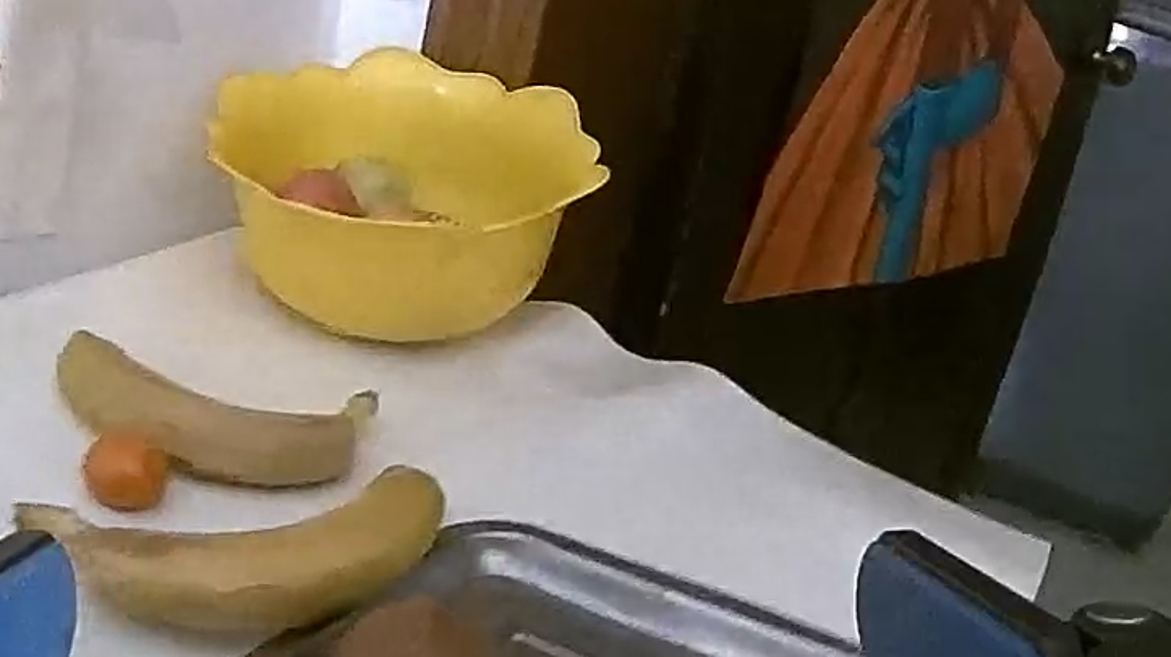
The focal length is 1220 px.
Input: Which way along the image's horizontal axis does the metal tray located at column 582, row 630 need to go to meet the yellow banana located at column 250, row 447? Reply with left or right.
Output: left
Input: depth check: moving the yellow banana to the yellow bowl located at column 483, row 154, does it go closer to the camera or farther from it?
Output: farther
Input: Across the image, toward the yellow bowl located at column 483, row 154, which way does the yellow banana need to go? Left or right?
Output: right
